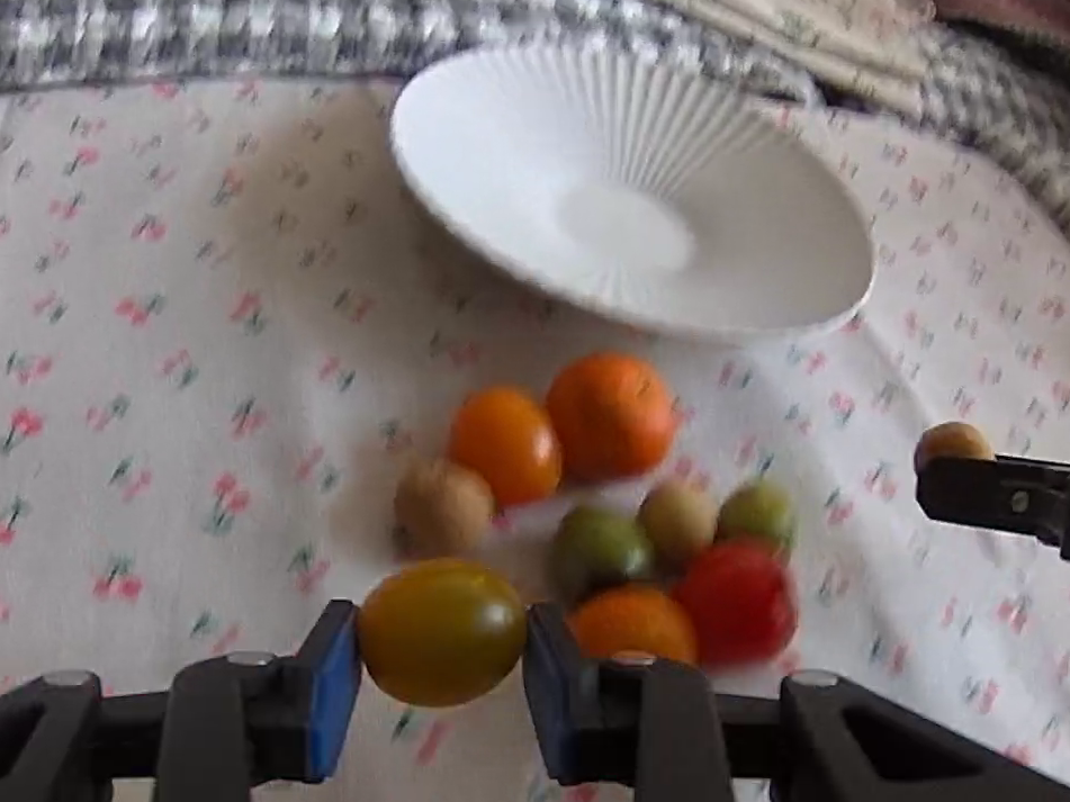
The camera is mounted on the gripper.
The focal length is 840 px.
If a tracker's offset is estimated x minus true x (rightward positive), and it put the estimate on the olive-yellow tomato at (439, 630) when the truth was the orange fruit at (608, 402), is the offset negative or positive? negative
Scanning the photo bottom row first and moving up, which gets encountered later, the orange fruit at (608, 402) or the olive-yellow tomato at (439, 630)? the orange fruit
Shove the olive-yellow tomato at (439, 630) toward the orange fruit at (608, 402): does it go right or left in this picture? right
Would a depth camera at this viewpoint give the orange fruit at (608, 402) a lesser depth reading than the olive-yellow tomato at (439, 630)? no
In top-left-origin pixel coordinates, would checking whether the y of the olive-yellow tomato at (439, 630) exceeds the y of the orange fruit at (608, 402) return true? yes
